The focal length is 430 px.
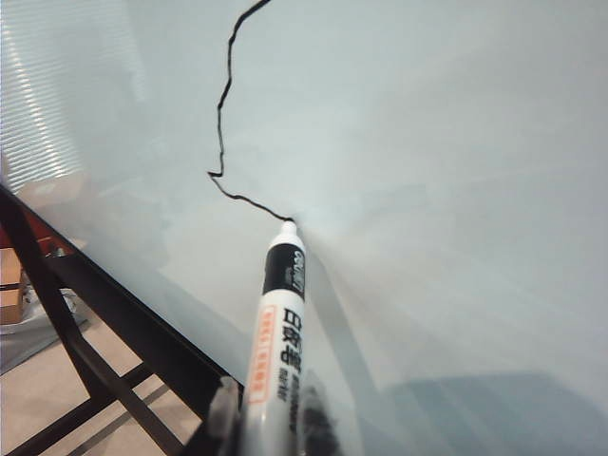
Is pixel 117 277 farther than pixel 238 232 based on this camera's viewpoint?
Yes

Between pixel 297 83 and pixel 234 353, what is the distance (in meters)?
0.23

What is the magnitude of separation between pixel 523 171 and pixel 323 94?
0.07m

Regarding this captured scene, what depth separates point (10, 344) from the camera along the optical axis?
1.57 metres

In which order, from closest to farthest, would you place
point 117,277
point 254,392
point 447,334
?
point 254,392 < point 447,334 < point 117,277

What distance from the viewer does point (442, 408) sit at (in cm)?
17.8

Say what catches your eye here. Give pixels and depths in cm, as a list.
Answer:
- pen [281,322]: 11.1 cm

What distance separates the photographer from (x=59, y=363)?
61.55 inches

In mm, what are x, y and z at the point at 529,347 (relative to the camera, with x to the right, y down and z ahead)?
(68, 37, 134)

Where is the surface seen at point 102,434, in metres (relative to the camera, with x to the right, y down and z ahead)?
(-0.552, 0.554, 1.155)

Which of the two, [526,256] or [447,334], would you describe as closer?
[526,256]

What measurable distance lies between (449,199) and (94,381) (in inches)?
50.90

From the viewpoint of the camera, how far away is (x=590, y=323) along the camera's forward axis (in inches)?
4.59

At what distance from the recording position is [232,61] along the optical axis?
170 millimetres

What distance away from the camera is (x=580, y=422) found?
0.437ft

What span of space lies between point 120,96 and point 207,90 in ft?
0.32

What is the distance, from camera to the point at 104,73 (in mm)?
258

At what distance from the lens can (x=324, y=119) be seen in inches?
5.91
